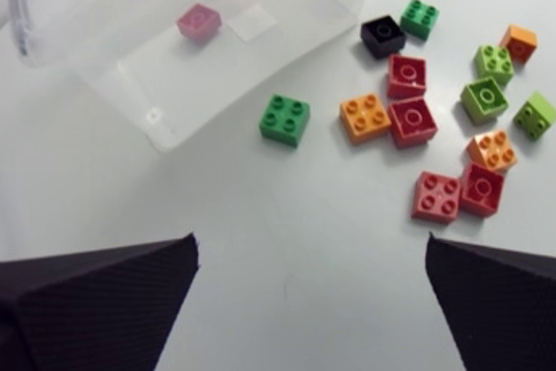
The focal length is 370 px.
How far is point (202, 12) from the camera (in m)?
0.200
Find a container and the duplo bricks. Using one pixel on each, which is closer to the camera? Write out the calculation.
Container: at (116, 81), depth ≈ 19.4 cm
Duplo bricks: at (410, 123), depth ≈ 27.8 cm
Comparison: 19.4 < 27.8
Closer: container
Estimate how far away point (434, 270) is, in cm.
10.1
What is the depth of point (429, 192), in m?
0.257
